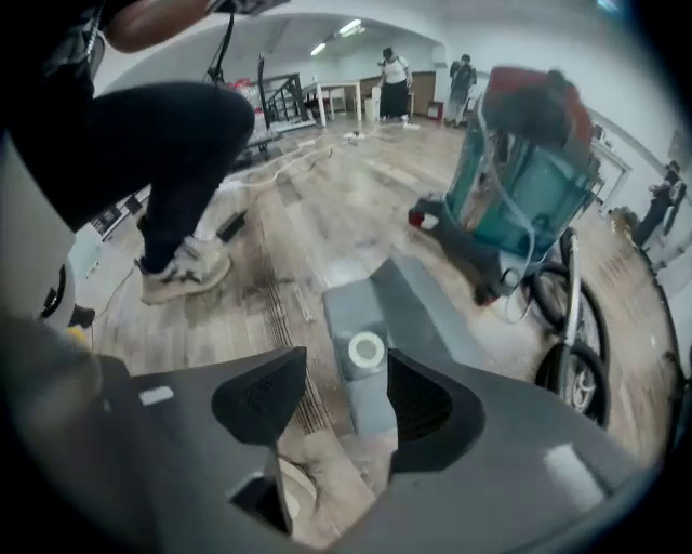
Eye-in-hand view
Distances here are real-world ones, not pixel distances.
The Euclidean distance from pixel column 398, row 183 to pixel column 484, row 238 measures 47.5 centimeters.
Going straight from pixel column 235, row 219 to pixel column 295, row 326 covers 44.8 centimeters.
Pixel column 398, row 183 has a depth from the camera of 64.5 centimeters.
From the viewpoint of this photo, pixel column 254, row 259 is 41.6 centimeters away.
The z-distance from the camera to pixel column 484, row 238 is 29.2 centimeters.
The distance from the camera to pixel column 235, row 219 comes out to 48.8 centimeters.
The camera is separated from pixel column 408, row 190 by 60.0 centimeters.
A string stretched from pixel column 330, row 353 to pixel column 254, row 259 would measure 32.4 centimeters.
